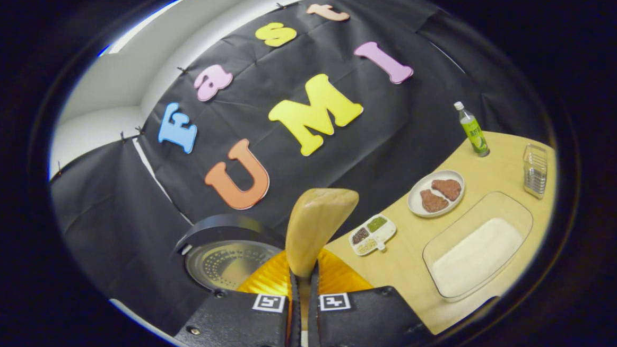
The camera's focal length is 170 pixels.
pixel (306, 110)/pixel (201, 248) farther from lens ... pixel (306, 110)
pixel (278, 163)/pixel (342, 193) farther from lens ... pixel (278, 163)
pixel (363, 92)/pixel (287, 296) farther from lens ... pixel (363, 92)
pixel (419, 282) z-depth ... 0.240 m
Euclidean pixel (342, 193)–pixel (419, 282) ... 0.375 m
